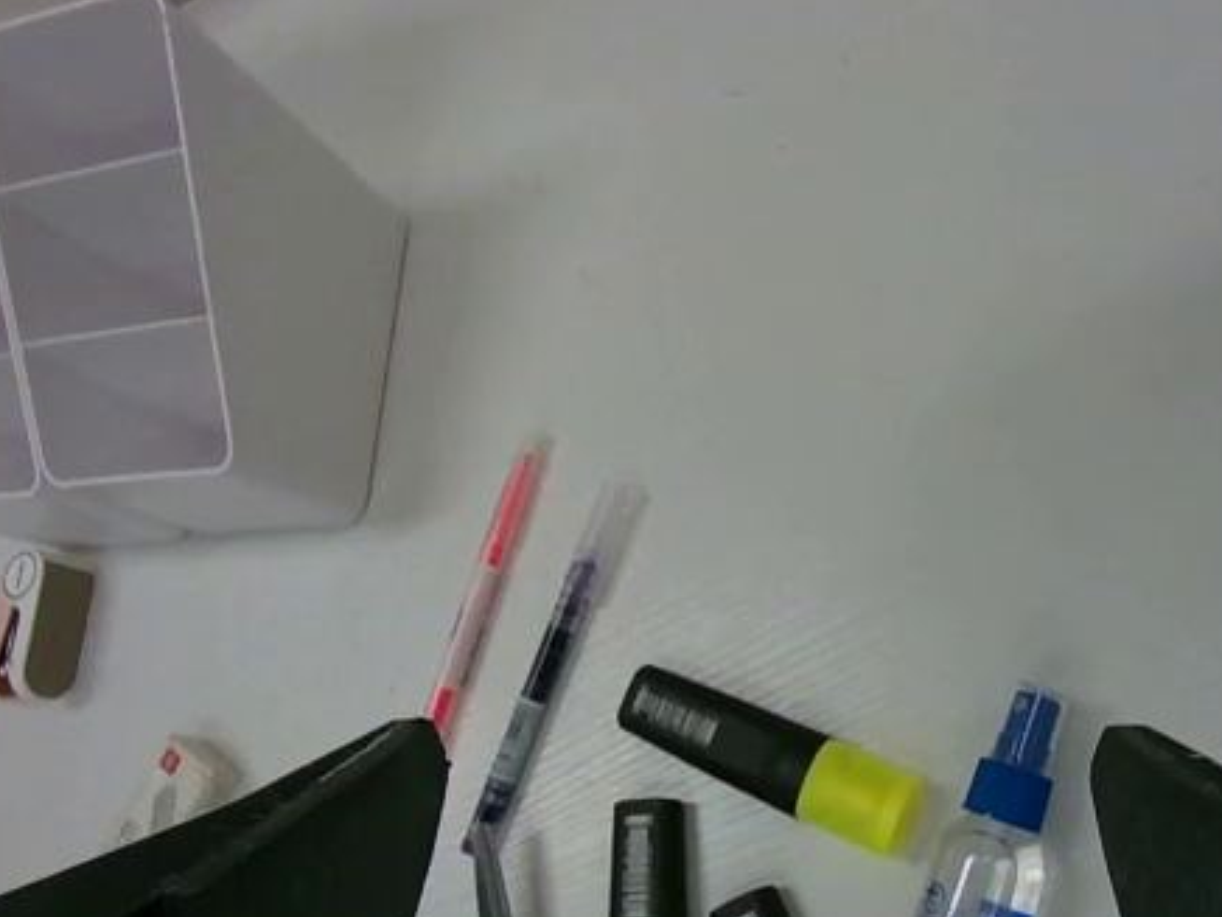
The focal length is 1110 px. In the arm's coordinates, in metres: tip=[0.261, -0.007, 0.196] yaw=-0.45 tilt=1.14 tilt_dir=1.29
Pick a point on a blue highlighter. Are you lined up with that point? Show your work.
Blue highlighter: pixel (648, 870)
Going straight down, the gripper lands at: (986, 817)
Offset right in the image ≈ -0.109 m
Offset up in the image ≈ -0.013 m
Image right, in the arm's axes = (cos(yaw), sin(yaw)) = (cos(-0.45), sin(-0.45)) = (0.900, -0.435)
Image up, in the arm's axes = (-sin(yaw), cos(yaw)) = (0.435, 0.900)
Move = offset right · image right + offset up · image up = -0.109 · (0.900, -0.435) + (-0.013) · (0.435, 0.900) = (-0.104, 0.036) m
Target = tip + move = (0.261, -0.007) + (-0.104, 0.036) = (0.157, 0.029) m
Distance to move = √((-0.104)² + 0.036²) = 0.110 m
Lined up (within 0.02 m)? 0.110 ≥ 0.02, so no
